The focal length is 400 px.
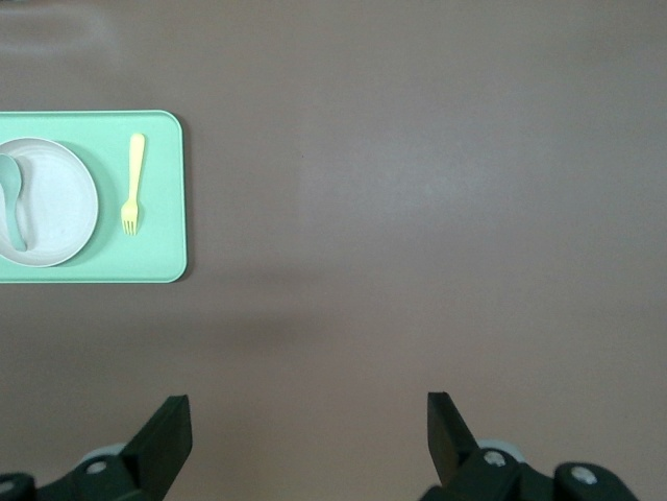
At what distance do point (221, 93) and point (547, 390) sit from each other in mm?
697

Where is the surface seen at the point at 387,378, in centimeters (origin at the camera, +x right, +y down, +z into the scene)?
(8.2, 20.3, 64.9)

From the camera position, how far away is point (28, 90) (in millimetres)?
619

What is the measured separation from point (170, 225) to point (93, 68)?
26.7cm

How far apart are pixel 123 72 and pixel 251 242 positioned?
326 mm

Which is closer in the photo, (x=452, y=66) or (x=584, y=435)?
(x=452, y=66)

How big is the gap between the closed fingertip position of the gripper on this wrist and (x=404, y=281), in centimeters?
48.6

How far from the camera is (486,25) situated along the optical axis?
59.9 cm

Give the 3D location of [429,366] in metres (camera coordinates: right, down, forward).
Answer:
(0.151, 0.184, 0.646)

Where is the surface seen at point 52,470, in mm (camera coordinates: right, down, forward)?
(-475, 365, 671)

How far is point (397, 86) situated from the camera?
0.610m

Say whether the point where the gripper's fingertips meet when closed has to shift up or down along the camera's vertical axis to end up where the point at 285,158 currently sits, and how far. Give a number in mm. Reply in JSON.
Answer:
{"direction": "up", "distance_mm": 204}

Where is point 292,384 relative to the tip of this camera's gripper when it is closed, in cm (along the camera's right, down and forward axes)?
(-6.0, 15.5, 48.9)

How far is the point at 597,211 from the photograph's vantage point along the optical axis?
62.1 centimetres

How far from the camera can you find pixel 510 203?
622 mm

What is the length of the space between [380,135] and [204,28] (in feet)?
1.023

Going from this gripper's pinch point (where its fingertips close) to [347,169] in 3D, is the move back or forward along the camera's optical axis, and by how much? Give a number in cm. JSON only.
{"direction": "forward", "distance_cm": 45.8}

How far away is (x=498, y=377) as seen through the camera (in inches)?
25.43

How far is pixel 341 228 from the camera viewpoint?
63.0cm

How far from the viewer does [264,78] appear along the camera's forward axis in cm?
61.2

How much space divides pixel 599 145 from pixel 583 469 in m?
0.657

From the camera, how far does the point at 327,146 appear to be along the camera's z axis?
2.031 feet

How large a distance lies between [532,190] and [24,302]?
82.7 centimetres

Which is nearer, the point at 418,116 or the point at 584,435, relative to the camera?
the point at 418,116
